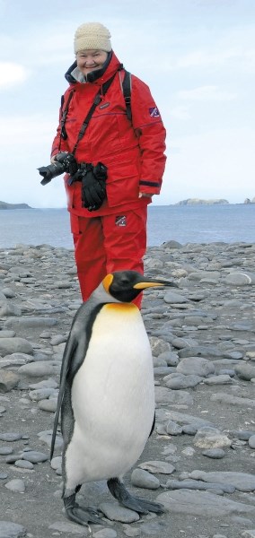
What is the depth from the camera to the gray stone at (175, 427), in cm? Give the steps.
Opposite edges: (165, 428), (182, 428)
Physical size parallel to the image plane ≈ 8.3 cm
Apparent size = 182 − 165 = 17 px
Focal length ≈ 740 px
Depth = focal length × physical size ÷ apparent size = 740 × 8.3 ÷ 17 = 361.3 cm
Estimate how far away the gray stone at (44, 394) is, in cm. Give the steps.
Opposite edges: (29, 397), (56, 389)
Physical size parallel to the image plane ≈ 16.1 cm
Apparent size = √((56 − 29)² + (397 − 389)²) = 28 px
Depth = focal length × physical size ÷ apparent size = 740 × 16.1 ÷ 28 = 425.5 cm
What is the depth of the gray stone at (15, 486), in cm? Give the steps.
Opposite edges: (4, 486), (25, 486)
Physical size parallel to the image plane ≈ 8.1 cm
Apparent size = 25 − 4 = 21 px
Depth = focal length × physical size ÷ apparent size = 740 × 8.1 ÷ 21 = 285.4 cm
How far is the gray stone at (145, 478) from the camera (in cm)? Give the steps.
Opposite edges: (130, 476), (160, 484)
Physical size parallel to the image plane ≈ 12.8 cm
Apparent size = √((160 − 130)² + (484 − 476)²) = 31 px
Depth = focal length × physical size ÷ apparent size = 740 × 12.8 ÷ 31 = 305.5 cm
